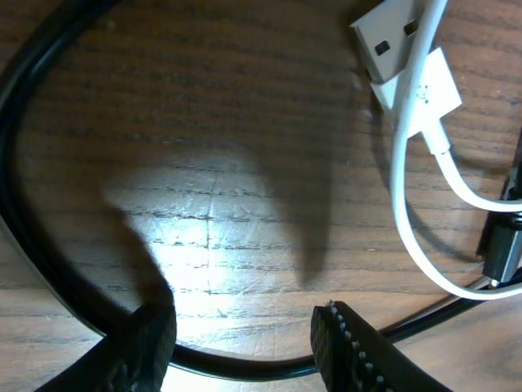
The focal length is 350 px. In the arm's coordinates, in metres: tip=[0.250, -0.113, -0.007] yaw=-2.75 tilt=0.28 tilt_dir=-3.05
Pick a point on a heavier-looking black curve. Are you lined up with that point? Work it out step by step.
Heavier-looking black curve: at (98, 314)
Spot straight below the gripper: (235, 303)
Error right in the picture ≈ -0.036 m
Error up in the picture ≈ 0.006 m, after correcting for the viewing angle (in raw pixels, the point is below the landing spot)
Picture right, in the arm's axes = (cos(yaw), sin(yaw)) = (cos(-2.75), sin(-2.75)) = (-0.924, -0.382)
Picture up, in the arm's axes = (-sin(yaw), cos(yaw)) = (0.382, -0.924)
Move = error right * picture right + error up * picture up = -0.036 * (-0.924, -0.382) + 0.006 * (0.382, -0.924) = (0.036, 0.008) m
Goal = tip + move = (0.250, -0.113) + (0.036, 0.008) = (0.286, -0.105) m
Length of the move = sqrt(0.036^2 + 0.008^2) = 0.037 m
Lined up (within 0.02 m)? 0.037 >= 0.02, so no
